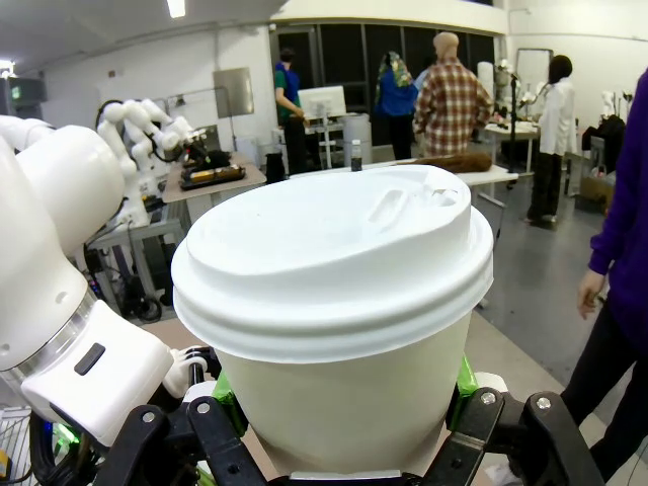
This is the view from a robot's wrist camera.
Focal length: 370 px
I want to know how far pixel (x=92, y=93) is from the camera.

4741 mm

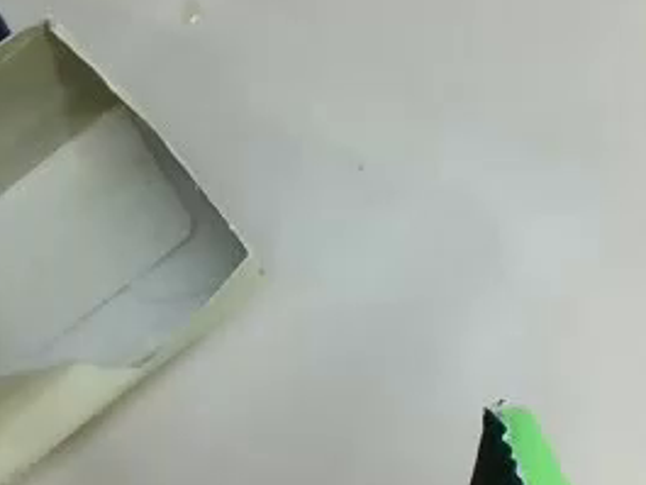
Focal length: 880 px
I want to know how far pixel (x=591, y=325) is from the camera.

295 mm

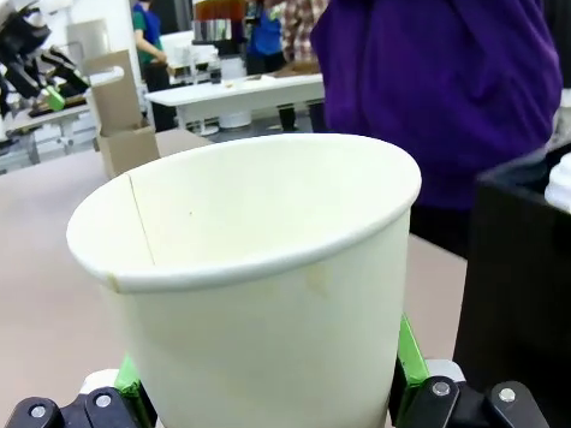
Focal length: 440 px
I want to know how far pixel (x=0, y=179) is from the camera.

883 mm

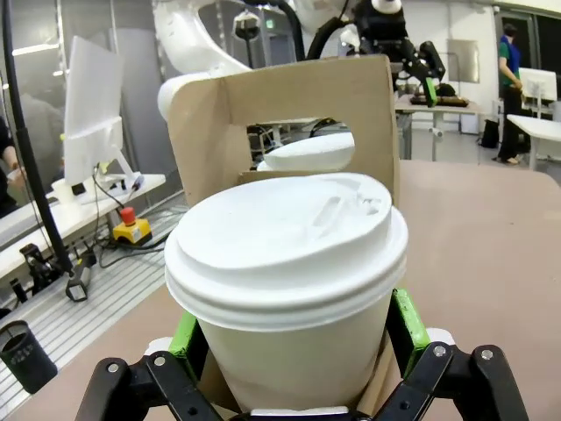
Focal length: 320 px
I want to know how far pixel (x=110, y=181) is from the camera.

1012 mm

